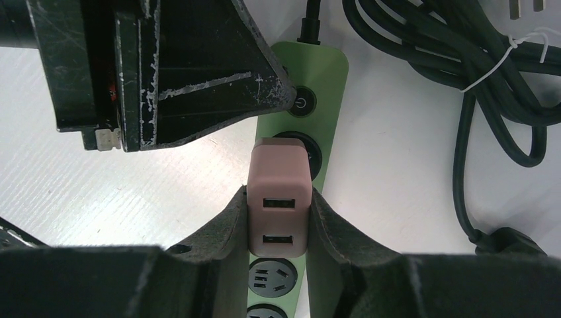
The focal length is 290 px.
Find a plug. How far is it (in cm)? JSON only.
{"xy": [279, 179], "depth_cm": 11.5}
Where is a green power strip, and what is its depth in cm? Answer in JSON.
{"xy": [316, 63], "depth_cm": 15.3}
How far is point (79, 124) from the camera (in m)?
0.083
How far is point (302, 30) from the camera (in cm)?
15.8
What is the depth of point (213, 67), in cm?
11.1
